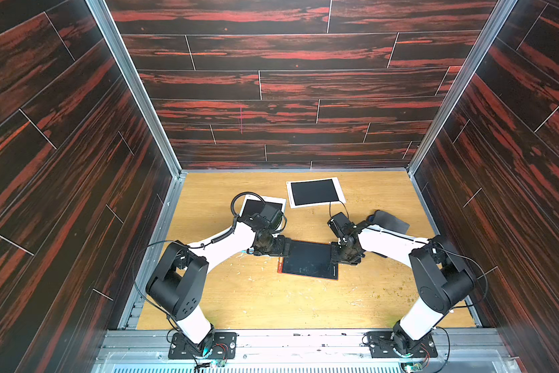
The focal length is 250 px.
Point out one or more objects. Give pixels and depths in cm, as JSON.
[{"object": "red drawing tablet", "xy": [311, 261], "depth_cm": 90.9}, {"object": "aluminium front rail", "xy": [258, 352], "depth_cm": 74.7}]
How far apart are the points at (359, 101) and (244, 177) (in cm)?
62.3
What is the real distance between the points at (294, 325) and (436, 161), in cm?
89.1
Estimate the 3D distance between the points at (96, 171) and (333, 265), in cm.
83.5
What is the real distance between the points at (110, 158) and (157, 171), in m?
0.30
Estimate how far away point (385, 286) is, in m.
0.87
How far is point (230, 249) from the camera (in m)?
0.56
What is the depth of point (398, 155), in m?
1.19
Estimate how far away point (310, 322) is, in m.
0.80
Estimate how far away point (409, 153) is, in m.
1.18
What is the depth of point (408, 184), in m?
1.17
